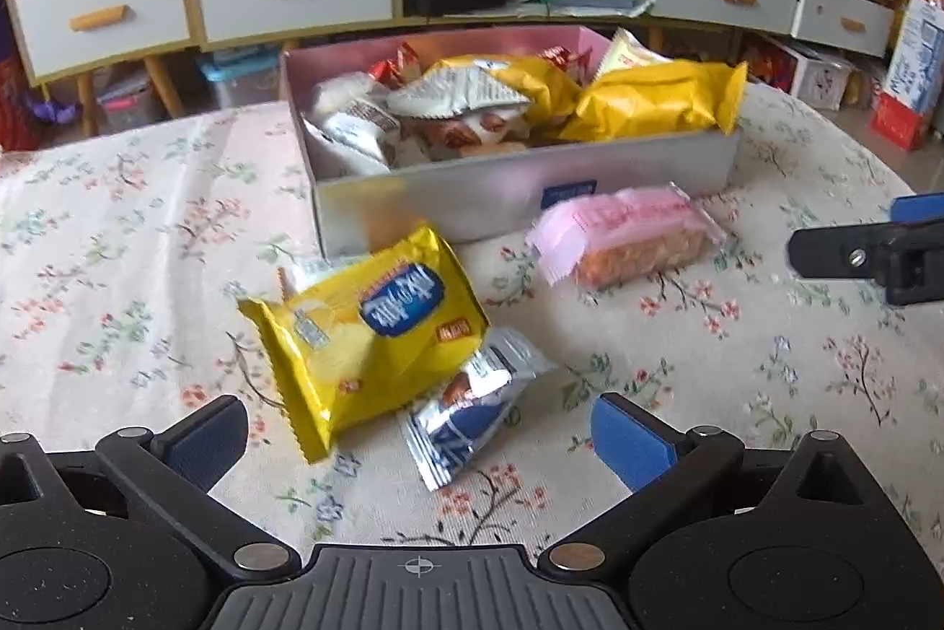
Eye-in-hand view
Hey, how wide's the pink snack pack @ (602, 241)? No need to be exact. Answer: 4 cm.
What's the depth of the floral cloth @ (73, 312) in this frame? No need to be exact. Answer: 23 cm.
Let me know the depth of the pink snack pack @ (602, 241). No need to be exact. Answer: 22 cm.
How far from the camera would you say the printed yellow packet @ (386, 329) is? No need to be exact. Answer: 19 cm.
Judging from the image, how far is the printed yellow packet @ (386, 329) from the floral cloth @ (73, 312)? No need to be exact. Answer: 17 cm.
